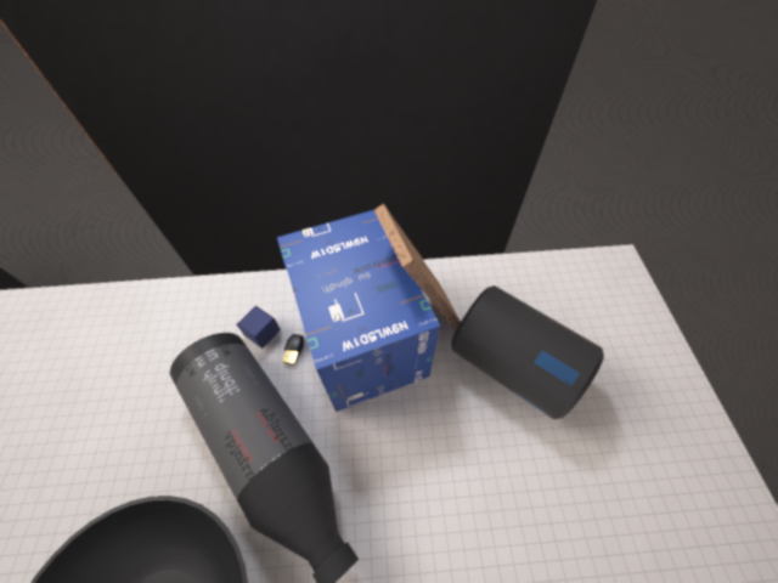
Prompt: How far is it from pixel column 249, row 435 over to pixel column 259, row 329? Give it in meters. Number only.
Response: 0.117

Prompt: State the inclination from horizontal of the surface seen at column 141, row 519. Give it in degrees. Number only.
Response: 57

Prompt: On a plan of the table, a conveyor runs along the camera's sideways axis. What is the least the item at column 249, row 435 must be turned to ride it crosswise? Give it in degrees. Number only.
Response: 38

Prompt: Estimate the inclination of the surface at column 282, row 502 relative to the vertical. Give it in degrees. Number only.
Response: 63

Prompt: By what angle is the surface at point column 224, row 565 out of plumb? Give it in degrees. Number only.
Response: 47

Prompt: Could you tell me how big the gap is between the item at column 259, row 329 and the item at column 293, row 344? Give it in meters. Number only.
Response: 0.016

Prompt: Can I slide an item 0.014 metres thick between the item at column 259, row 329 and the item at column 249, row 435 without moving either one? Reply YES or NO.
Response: NO

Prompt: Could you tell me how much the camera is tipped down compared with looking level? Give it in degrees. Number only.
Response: 57

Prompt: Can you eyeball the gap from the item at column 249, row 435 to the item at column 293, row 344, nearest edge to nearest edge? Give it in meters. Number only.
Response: 0.025

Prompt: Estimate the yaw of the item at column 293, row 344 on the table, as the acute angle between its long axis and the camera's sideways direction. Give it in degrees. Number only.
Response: 79

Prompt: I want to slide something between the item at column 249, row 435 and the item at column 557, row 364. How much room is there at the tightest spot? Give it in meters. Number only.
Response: 0.143

